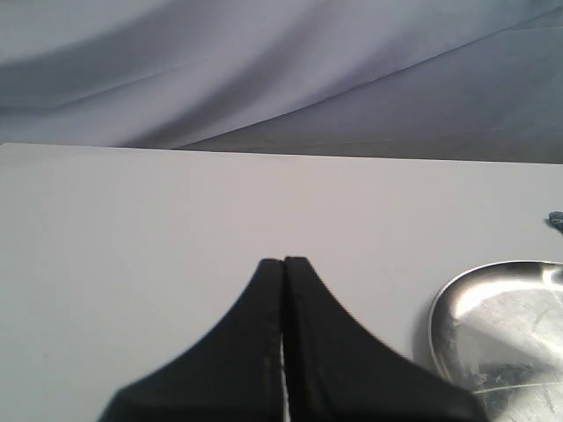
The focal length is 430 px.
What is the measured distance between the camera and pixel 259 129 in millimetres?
1120

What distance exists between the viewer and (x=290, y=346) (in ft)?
0.32

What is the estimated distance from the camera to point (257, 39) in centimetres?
100.1

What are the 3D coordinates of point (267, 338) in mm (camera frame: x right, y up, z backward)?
(-2, -25, -74)

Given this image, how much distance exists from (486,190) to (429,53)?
52.4 centimetres

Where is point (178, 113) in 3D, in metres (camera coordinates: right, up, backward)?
(-0.258, 0.197, -1.100)

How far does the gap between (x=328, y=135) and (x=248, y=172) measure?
0.52 m

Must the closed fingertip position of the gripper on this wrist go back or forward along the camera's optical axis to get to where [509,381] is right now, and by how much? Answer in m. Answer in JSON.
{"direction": "forward", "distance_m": 0.201}

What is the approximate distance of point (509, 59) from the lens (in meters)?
1.01

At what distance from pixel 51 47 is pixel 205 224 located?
2.542 ft

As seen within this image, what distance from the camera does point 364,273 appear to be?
43.2 centimetres

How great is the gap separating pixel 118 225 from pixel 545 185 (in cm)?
56.9

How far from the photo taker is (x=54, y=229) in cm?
50.6

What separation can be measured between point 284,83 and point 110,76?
1.389 feet

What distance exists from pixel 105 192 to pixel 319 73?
2.056 ft

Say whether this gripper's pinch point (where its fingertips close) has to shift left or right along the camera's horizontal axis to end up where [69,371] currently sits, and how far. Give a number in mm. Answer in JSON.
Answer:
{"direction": "left", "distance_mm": 161}

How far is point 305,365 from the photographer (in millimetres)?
66

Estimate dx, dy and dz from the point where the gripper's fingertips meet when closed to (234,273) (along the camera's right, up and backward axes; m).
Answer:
(-0.047, -0.051, -0.314)

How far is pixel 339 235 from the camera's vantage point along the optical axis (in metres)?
0.49

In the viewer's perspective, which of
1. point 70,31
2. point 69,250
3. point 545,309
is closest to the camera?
point 545,309

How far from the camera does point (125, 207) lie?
550mm

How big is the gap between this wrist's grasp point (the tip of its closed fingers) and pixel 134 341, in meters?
0.28

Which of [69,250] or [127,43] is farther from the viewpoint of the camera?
[127,43]

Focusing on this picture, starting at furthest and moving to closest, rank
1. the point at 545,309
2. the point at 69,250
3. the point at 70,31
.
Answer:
the point at 70,31
the point at 69,250
the point at 545,309

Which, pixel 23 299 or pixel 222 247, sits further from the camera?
pixel 222 247

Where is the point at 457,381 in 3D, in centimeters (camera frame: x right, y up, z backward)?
(13.0, -13.9, -31.9)

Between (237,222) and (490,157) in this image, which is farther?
(490,157)
